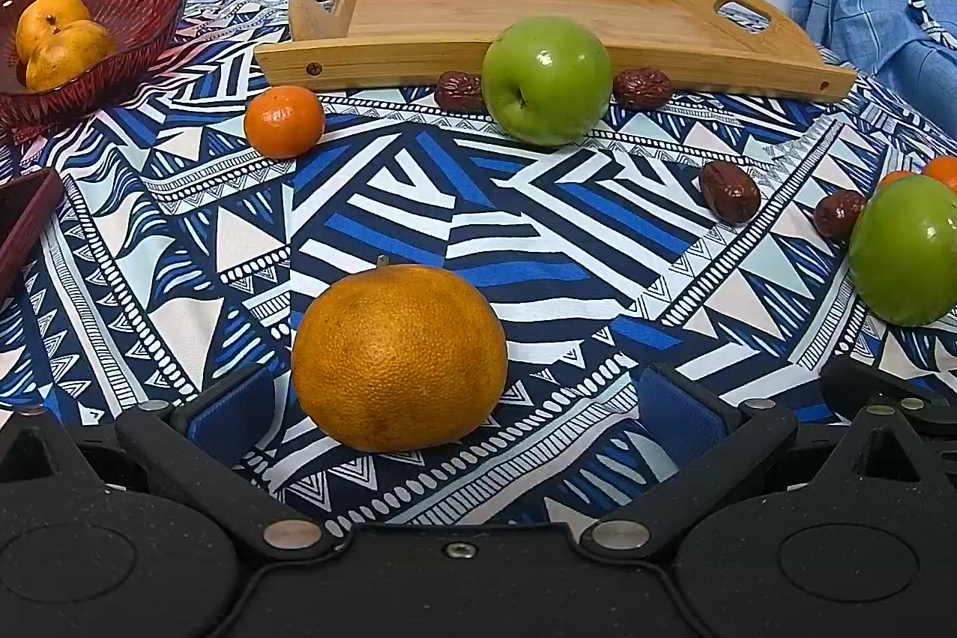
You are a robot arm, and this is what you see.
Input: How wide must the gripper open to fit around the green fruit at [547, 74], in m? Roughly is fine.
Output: It measures about 0.06 m.
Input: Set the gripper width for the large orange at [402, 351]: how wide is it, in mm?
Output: I'd say 47 mm.
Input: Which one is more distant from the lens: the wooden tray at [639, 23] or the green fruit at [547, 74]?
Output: The more distant is the wooden tray.
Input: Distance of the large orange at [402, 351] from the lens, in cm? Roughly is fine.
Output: The camera is 11 cm from the large orange at [402, 351].
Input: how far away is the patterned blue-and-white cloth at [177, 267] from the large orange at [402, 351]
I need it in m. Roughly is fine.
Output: 0.12 m or so.
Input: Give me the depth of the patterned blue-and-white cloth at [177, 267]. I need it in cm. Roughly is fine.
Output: That's 18 cm.
